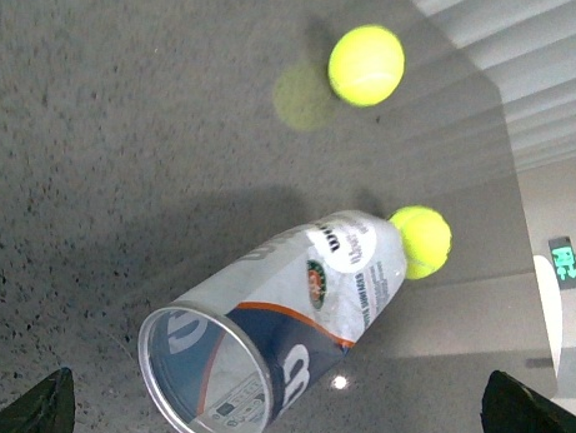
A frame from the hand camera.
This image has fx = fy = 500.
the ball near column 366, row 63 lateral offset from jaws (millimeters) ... 110 right
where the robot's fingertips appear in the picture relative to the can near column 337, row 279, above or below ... below
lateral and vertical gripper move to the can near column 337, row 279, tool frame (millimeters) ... 53 right; 66 down
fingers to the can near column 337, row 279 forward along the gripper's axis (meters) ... 0.17
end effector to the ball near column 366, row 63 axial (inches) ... 15
